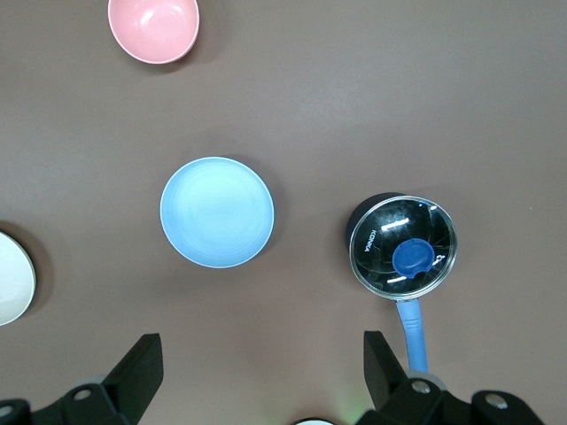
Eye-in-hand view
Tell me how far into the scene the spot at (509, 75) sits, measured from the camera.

About 55.9 centimeters.

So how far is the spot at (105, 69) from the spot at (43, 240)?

About 33.5 centimeters.

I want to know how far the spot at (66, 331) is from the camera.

About 67.1 centimeters.

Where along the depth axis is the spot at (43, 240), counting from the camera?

About 63.6 centimeters.

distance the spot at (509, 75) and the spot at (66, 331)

About 93.1 centimeters.

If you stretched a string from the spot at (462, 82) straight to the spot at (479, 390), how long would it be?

About 58.6 centimeters.

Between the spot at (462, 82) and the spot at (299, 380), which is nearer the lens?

The spot at (462, 82).

